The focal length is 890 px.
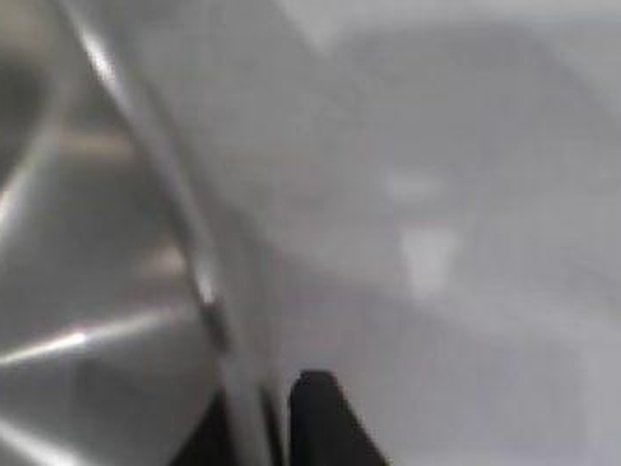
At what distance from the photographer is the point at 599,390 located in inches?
7.43

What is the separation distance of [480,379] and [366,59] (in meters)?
0.075

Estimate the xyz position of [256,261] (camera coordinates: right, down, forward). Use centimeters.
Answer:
(-1.3, 0.7, 20.9)

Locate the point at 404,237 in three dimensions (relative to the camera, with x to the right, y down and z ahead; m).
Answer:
(0.021, 0.001, 0.199)

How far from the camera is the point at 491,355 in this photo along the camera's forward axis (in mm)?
195

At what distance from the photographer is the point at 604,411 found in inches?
7.42

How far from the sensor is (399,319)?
20.0 centimetres

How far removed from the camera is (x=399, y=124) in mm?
199

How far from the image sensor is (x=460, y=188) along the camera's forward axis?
19.6 centimetres

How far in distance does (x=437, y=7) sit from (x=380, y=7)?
0.51 inches

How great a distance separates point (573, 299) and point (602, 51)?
0.172 ft

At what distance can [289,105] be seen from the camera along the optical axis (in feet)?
0.675

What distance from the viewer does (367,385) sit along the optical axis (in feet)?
0.663

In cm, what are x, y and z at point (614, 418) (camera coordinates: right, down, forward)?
(6.3, 3.8, 18.8)

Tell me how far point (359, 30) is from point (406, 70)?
14 mm

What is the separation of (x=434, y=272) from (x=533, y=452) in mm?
43

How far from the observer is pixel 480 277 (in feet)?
0.639

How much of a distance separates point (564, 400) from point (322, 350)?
53 mm

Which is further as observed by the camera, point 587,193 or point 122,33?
point 122,33
